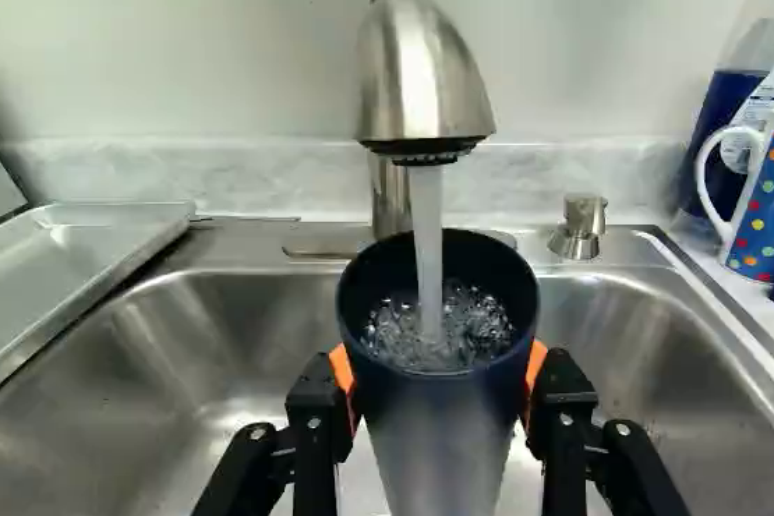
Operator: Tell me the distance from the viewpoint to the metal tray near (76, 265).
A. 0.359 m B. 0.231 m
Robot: A
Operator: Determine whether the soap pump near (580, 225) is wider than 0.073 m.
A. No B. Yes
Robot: A
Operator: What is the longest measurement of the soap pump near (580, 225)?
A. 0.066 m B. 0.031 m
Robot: A
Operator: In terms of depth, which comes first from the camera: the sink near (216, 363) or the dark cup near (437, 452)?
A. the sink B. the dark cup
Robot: B
